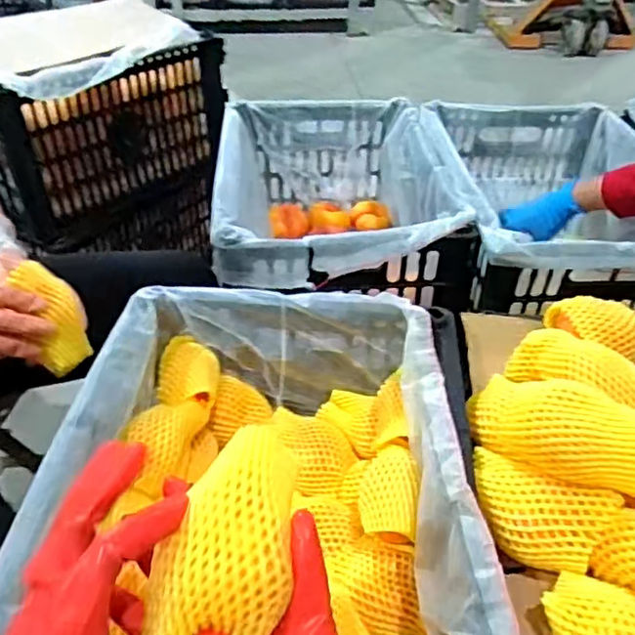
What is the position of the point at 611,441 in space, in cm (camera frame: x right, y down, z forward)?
(21.9, 9.2, 45.1)

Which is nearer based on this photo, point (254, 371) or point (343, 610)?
point (343, 610)

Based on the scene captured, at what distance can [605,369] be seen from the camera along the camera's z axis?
54.1 cm

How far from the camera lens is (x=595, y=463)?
1.497 feet

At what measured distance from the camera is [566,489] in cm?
47.9

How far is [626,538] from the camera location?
0.431 m

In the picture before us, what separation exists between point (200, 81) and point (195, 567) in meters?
1.186

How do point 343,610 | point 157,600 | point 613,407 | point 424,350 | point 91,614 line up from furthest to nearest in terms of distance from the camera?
point 424,350 → point 343,610 → point 613,407 → point 157,600 → point 91,614

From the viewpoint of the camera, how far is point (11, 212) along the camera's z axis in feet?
3.891

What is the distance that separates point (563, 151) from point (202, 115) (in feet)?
2.483

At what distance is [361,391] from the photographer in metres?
0.715

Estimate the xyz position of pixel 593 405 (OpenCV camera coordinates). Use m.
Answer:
(0.215, 0.069, 0.471)

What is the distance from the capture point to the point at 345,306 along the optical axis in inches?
25.26

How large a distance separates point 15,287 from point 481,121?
0.865 m

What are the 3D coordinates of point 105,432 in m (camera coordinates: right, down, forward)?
(-0.184, 0.100, 0.527)

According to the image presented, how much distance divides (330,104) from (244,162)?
0.229 metres

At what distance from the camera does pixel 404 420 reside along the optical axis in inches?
23.09

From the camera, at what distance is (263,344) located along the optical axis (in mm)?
675

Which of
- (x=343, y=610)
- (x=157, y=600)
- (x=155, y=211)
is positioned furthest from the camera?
(x=155, y=211)

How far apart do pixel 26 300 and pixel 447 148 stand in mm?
660

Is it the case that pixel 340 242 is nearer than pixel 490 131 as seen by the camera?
Yes

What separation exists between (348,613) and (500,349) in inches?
12.44

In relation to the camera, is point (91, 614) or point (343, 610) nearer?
point (91, 614)
